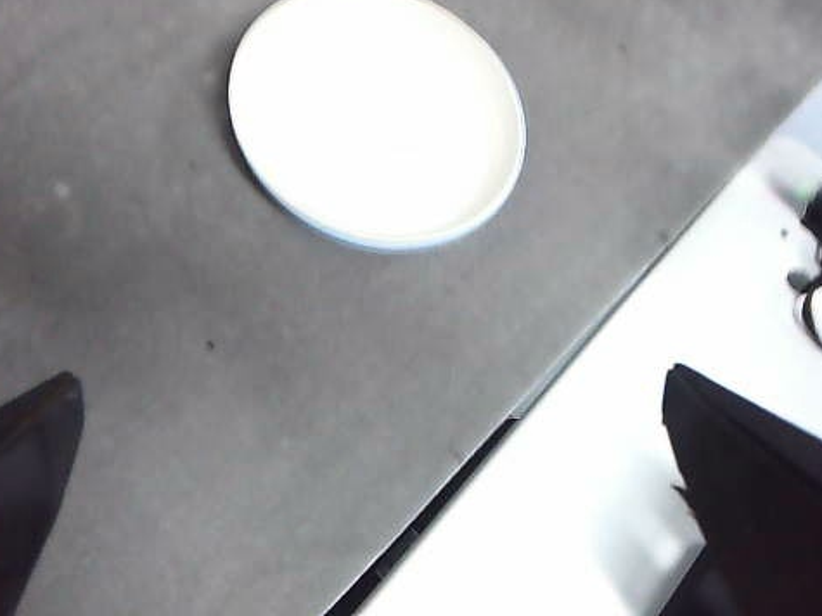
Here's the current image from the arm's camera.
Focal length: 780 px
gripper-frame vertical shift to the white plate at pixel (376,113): Down 6 centimetres.
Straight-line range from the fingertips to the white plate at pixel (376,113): 44 centimetres.
